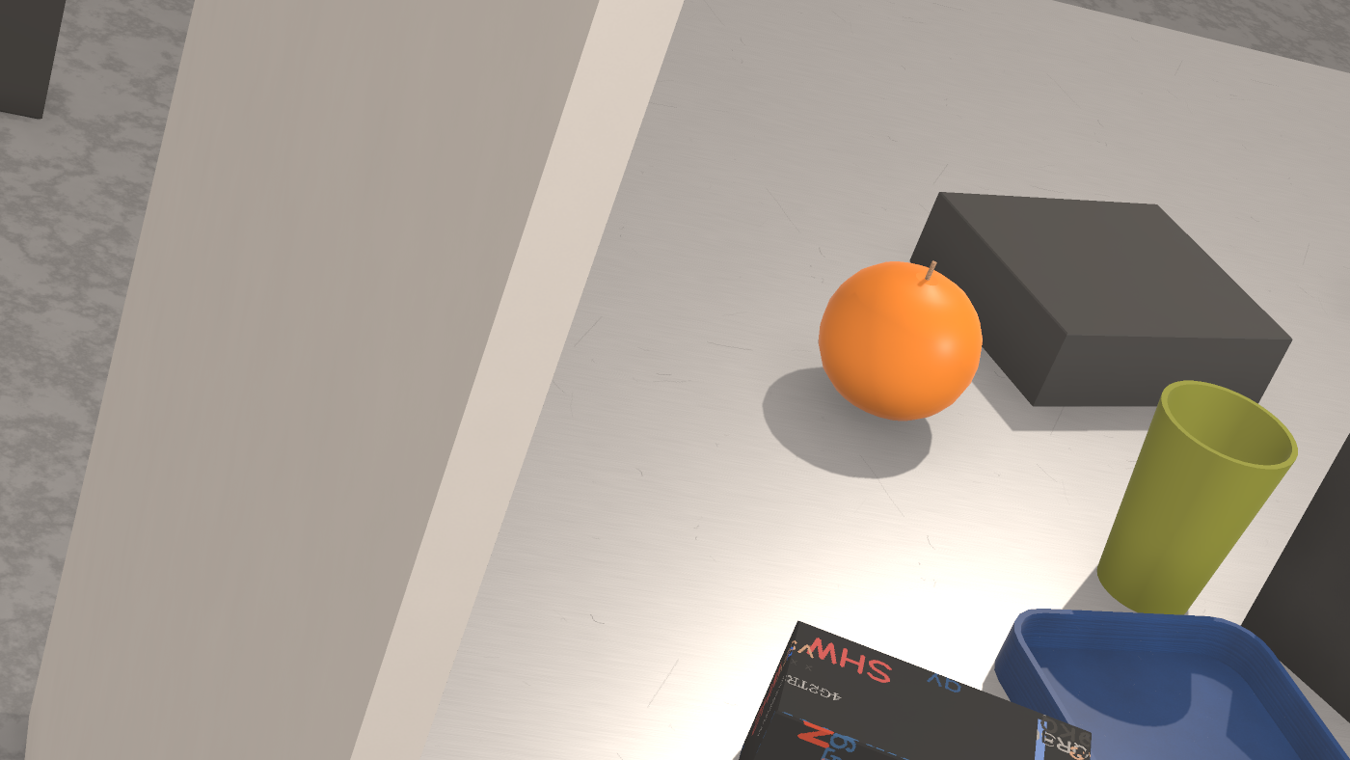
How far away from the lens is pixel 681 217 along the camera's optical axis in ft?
4.458

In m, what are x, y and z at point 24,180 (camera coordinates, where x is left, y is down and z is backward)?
(0.769, -0.236, -2.842)

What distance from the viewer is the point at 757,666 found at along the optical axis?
40.81 inches

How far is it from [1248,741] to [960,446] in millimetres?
227

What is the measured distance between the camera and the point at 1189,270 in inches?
54.95

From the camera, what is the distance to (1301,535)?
1.154 m

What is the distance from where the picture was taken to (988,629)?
3.660 ft

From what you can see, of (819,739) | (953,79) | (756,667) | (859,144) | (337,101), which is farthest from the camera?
(953,79)

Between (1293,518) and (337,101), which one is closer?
(337,101)

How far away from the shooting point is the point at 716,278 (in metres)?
1.313

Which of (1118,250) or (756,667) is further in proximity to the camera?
(1118,250)

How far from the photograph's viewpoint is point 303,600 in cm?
83.2

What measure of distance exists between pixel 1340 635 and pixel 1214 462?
112mm

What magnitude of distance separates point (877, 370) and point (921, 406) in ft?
0.104

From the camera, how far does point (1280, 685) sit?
112.0 cm

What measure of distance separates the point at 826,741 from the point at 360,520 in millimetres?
232

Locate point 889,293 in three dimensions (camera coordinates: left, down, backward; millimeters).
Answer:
(-108, -43, -1204)
